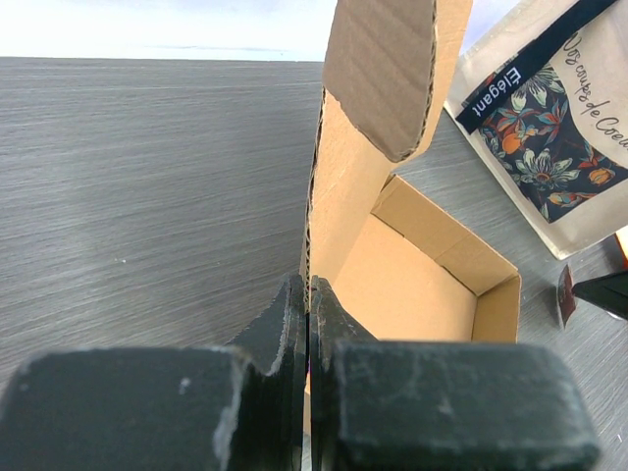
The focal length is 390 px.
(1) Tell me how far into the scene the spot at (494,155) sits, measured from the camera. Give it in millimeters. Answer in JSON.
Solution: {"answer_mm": 586}
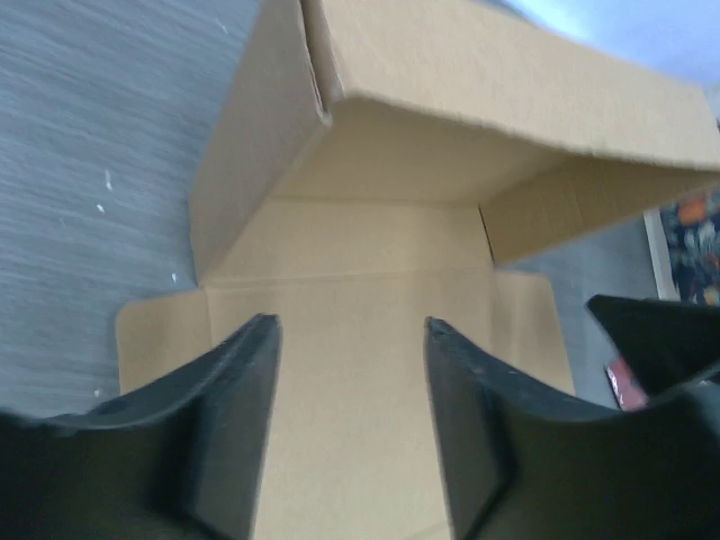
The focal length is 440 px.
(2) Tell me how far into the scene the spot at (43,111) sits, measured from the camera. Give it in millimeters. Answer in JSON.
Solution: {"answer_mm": 244}
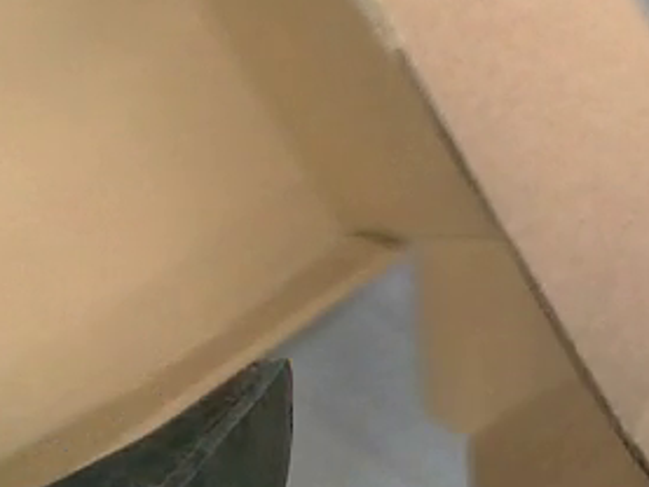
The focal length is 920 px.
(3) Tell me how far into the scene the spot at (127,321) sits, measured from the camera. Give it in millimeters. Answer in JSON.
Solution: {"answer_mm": 351}
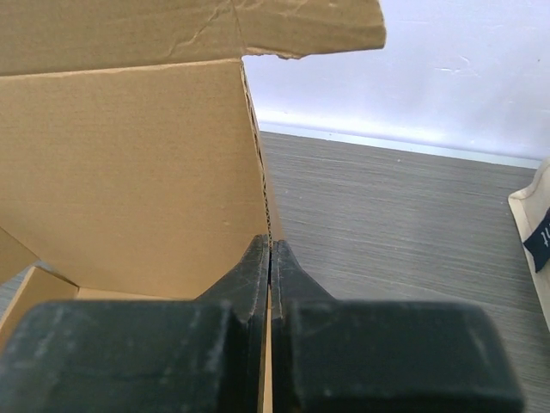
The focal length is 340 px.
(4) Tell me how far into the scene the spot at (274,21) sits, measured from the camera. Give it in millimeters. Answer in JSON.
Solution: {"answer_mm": 101}
